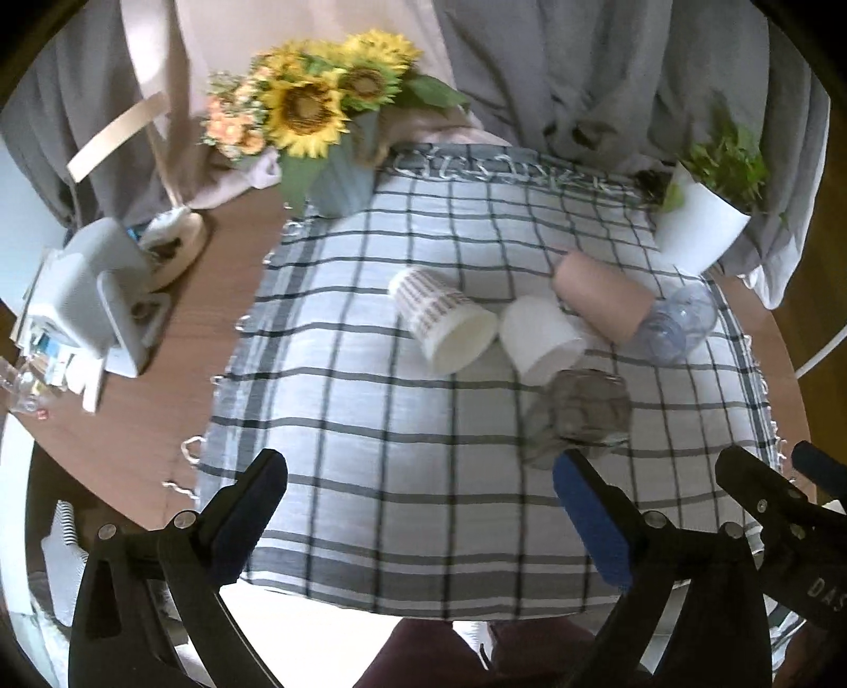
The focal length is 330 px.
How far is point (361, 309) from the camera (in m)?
0.351
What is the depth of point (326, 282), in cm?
37.4
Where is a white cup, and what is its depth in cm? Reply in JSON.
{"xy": [454, 328], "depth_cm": 25.7}
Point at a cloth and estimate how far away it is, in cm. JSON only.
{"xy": [410, 509], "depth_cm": 25.0}
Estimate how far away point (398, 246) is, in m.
0.403
